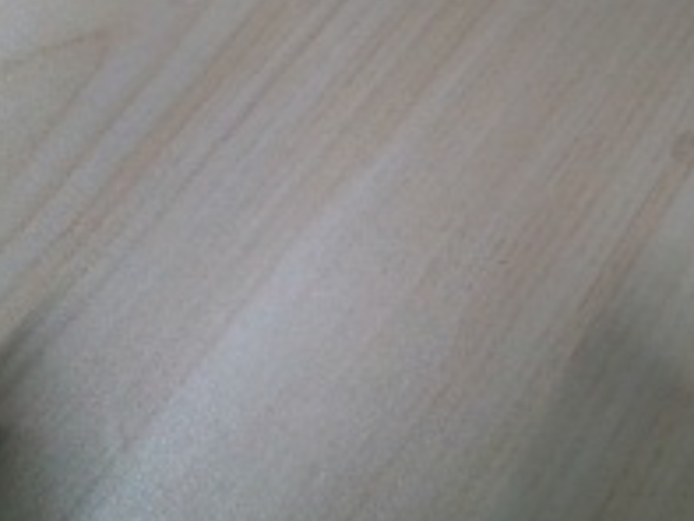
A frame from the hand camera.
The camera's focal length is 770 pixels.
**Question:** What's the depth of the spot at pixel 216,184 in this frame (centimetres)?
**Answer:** 11.5 cm, roughly.

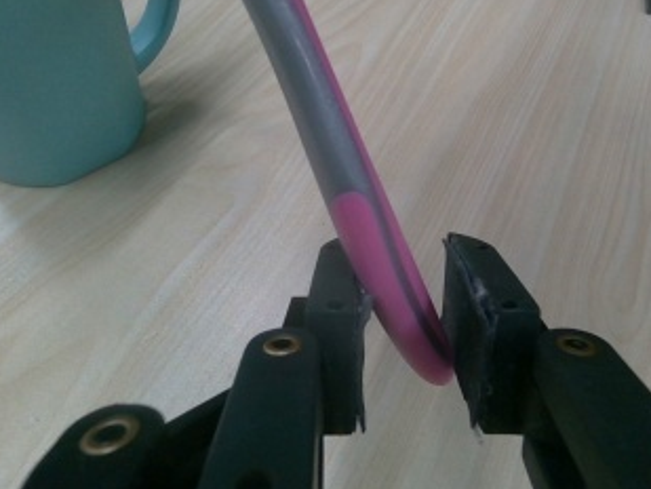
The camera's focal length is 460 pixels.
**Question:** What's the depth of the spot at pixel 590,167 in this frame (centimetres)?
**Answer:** 22.2 cm, roughly.

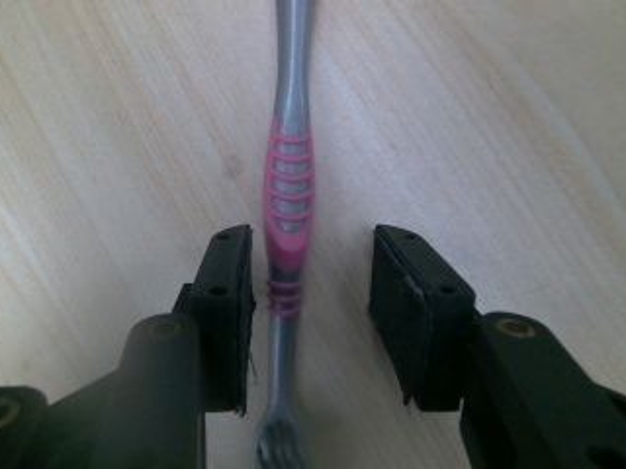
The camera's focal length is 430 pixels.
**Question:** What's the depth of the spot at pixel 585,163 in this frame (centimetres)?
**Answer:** 11.7 cm, roughly.

